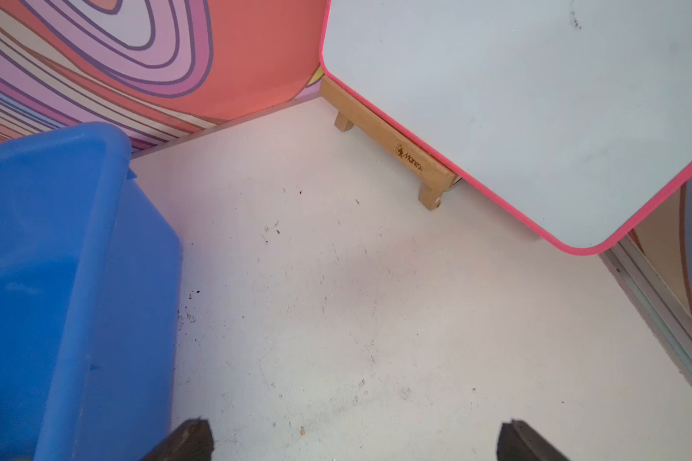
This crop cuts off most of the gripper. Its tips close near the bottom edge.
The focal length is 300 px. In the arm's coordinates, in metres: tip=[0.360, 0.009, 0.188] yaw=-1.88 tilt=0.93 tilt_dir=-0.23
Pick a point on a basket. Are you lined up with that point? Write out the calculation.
Basket: pixel (98, 278)
Going straight down, the gripper lands at: (383, 432)
Gap right in the image ≈ -0.179 m
Gap up in the image ≈ 0.083 m
Image right, in the arm's axes = (cos(yaw), sin(yaw)) = (cos(-1.88), sin(-1.88)) = (-0.304, -0.953)
Image up, in the arm's axes = (-sin(yaw), cos(yaw)) = (0.953, -0.304)
Move = gap right × image right + gap up × image up = -0.179 × (-0.304, -0.953) + 0.083 × (0.953, -0.304) = (0.134, 0.145) m
New position = tip + move = (0.360, 0.009) + (0.134, 0.145) = (0.494, 0.154) m
Length of the move = √(0.134² + 0.145²) = 0.197 m
Lined up (within 0.02 m)? 0.197 ≥ 0.02, so no
